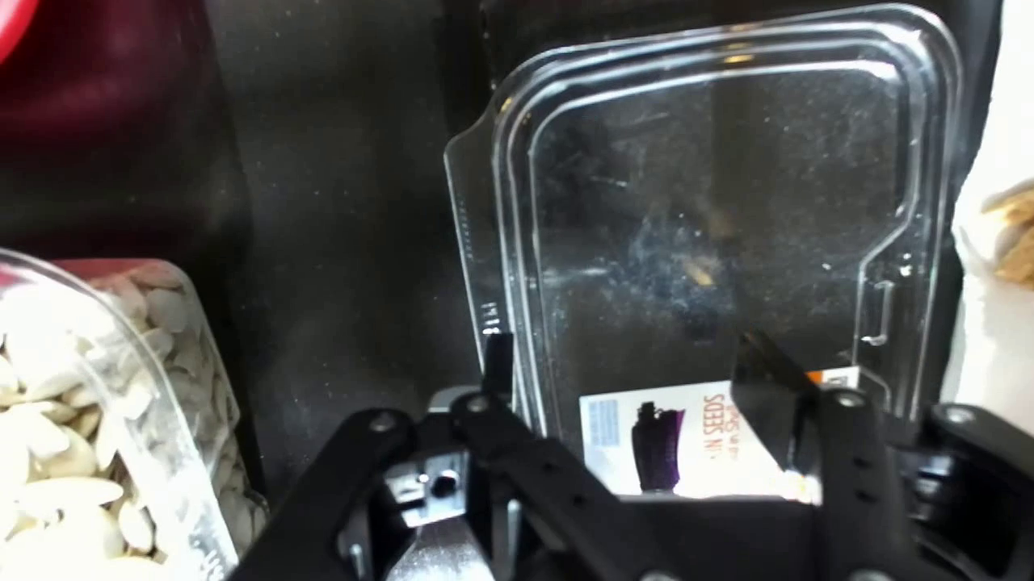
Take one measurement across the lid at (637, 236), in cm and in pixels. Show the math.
Actual span ≈ 14.1 cm
Endpoints: (463, 254), (943, 205)
Span in pixels = √((943 − 463)² + (254 − 205)²) = 482 px
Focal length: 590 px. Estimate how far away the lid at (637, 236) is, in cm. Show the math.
Depth = focal length × actual span / span in pixels = 590 × 14.1 / 482 = 17.3 cm
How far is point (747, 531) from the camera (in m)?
0.088
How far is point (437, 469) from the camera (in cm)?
11.4
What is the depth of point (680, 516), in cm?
9.1
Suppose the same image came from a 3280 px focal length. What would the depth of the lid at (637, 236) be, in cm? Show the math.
Depth = focal length × actual span / span in pixels = 3280 × 14.1 / 482 = 96.0 cm
